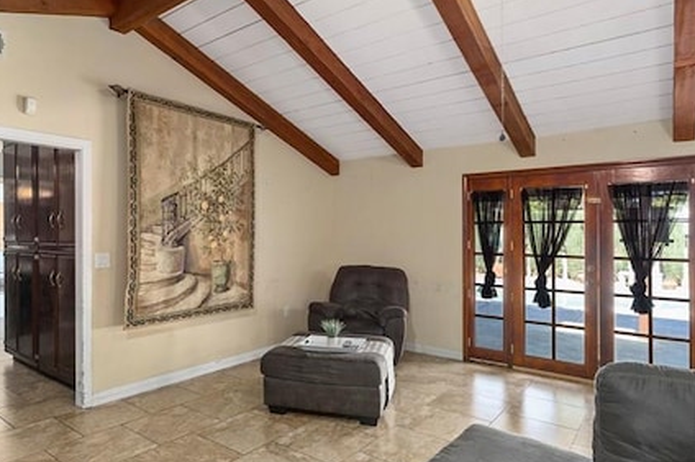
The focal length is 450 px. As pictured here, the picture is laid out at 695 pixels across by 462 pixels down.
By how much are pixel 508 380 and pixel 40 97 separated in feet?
15.6

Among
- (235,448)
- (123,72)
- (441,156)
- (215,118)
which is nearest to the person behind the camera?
(235,448)

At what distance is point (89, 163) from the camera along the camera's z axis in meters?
3.48

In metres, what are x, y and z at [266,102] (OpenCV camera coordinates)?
(-0.90, -1.40, 4.83)

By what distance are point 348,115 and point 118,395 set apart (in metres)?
3.48

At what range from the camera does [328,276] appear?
6100mm

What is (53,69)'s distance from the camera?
128 inches

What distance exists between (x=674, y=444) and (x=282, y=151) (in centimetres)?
450

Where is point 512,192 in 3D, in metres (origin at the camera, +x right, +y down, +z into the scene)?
(1.70, -0.41, 4.96)

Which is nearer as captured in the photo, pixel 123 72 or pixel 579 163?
pixel 123 72

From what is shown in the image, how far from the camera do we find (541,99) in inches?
163

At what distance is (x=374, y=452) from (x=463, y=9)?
2.97m

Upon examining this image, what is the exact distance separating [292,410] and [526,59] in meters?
3.29

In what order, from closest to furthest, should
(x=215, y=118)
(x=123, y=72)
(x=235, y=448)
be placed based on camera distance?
(x=235, y=448) < (x=123, y=72) < (x=215, y=118)

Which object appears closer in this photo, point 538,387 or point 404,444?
point 404,444

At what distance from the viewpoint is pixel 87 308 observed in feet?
11.4

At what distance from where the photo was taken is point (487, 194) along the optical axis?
509 centimetres

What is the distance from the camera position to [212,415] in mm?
3406

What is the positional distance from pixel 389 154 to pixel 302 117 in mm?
1212

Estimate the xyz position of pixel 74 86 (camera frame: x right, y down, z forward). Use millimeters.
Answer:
(-2182, -1157, 3394)

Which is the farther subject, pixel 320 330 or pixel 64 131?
pixel 320 330

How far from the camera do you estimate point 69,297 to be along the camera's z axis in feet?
12.3

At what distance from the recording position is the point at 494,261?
508 centimetres
